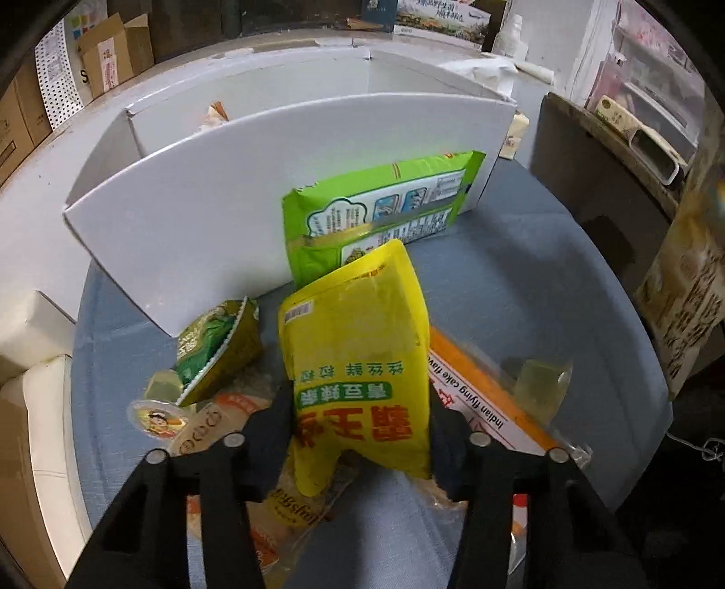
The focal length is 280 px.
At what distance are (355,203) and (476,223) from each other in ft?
0.497

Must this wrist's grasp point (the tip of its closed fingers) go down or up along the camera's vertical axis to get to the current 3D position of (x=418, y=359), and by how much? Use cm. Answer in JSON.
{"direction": "up", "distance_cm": 1.9}

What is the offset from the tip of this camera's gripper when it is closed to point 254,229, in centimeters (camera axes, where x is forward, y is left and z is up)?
(0.3, 5.3, 7.9)

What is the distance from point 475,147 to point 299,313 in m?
0.169

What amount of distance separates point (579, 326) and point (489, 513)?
0.735 ft

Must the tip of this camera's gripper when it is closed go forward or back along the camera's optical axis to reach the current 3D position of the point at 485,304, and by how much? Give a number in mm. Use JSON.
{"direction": "forward", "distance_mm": 63}

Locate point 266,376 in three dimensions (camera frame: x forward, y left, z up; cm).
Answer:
(15.4, 5.3, -3.7)

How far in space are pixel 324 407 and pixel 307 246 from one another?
0.093 m

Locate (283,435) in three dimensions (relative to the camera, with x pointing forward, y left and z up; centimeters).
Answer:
(8.8, 2.6, -4.2)

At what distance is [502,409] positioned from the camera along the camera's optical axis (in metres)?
0.117

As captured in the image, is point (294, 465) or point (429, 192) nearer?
point (294, 465)

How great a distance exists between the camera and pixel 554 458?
0.061 metres

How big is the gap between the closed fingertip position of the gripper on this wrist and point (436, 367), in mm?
41

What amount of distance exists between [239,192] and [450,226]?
7.23 inches

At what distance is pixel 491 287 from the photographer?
20.2 centimetres

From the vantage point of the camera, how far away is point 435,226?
8.12 inches

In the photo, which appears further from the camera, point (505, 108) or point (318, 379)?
point (505, 108)

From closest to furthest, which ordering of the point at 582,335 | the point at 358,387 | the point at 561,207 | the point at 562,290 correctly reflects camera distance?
1. the point at 358,387
2. the point at 582,335
3. the point at 562,290
4. the point at 561,207

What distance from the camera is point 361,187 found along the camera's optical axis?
13.7 centimetres

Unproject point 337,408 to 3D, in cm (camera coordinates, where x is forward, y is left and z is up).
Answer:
(9.7, 0.7, -3.4)

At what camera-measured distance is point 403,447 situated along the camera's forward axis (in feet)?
0.292

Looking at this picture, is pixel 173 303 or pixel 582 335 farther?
pixel 582 335

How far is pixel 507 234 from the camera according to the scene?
235mm

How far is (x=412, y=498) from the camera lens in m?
0.129

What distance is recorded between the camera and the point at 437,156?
0.154m

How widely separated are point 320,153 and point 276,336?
11.0 cm

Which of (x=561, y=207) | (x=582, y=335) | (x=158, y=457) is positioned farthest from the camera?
(x=561, y=207)
